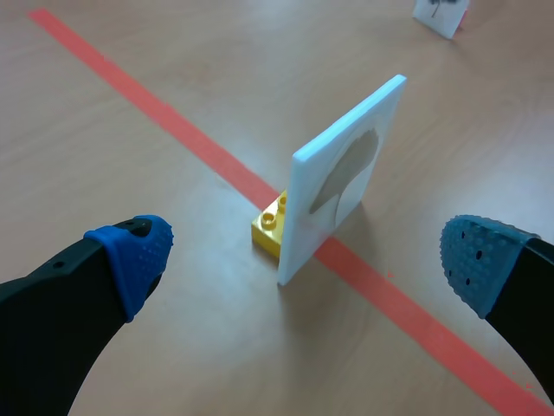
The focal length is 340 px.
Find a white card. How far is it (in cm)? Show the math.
Location: (443, 16)
Endpoints: (416, 19), (461, 19)
Span in pixels = 461 − 416 = 45 px
True span ≈ 5.0 cm
Distance from the camera = focal length × true span ÷ span in pixels = 340 × 5.0 ÷ 45 = 37.8 cm
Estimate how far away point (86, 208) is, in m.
0.22
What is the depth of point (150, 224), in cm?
9.8
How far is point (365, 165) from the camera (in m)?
0.19
